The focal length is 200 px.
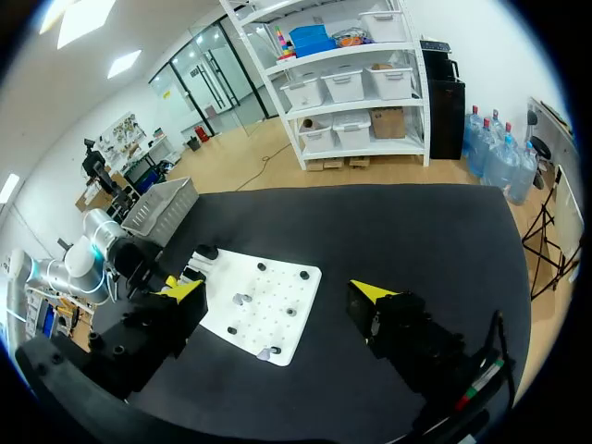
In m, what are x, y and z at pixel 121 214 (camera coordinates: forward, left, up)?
(2.001, 2.229, 0.024)

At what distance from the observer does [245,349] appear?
0.237m

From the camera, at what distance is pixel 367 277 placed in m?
0.254

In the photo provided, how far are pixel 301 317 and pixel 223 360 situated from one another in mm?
147

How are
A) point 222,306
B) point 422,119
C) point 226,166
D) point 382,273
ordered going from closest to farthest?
point 382,273 < point 222,306 < point 422,119 < point 226,166

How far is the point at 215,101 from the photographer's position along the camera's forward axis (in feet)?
11.380

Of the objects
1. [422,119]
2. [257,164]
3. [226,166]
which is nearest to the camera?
[422,119]

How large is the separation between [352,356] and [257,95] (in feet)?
12.587

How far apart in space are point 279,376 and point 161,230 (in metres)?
0.489

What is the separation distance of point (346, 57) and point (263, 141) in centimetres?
174.0

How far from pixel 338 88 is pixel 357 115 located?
0.352 metres

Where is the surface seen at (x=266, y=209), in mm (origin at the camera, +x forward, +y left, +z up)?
(439, 39, 14)

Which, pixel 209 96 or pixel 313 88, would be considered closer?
pixel 313 88

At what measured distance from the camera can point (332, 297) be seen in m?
0.255

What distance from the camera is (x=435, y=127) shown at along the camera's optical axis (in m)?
1.076

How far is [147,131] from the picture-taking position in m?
3.452

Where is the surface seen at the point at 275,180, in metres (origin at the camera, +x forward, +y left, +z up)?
(1.911, 0.089, 0.346)

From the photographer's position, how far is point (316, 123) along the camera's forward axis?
1.473 m

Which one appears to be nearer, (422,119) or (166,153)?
(422,119)

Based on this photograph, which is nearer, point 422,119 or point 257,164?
point 422,119

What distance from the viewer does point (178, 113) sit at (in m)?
3.829

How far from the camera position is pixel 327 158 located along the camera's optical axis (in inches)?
68.74

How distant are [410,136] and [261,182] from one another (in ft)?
5.022
